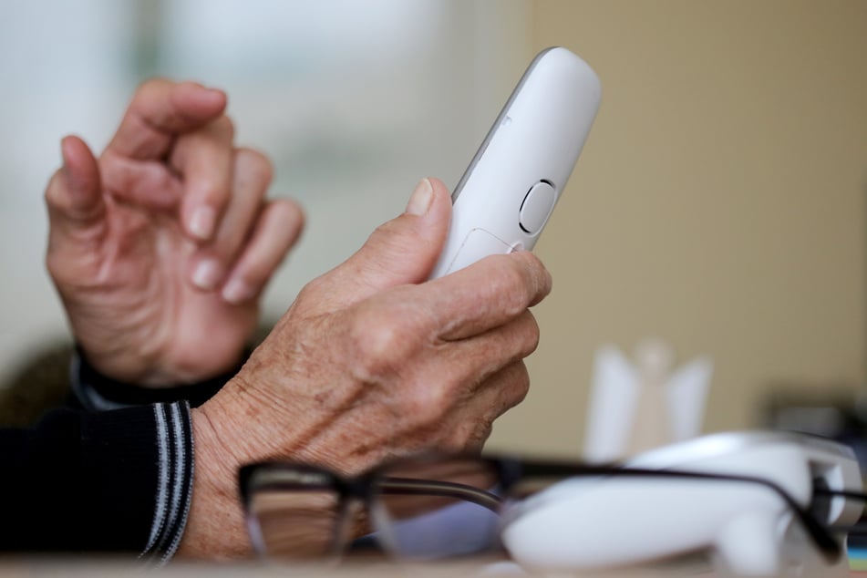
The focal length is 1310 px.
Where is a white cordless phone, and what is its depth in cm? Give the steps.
Position in the image: (521, 162)
Opposite edges: (441, 275), (580, 58)
Size in pixels = sqrt((580 - 441)^2 + (275 - 58)^2) = 258 px
Actual size: about 10.5 cm
Distance = focal length * actual size / size in pixels = 1310 * 10.5 / 258 = 53.3 cm
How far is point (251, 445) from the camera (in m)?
0.504
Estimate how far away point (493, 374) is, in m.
0.521
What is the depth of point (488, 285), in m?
0.498
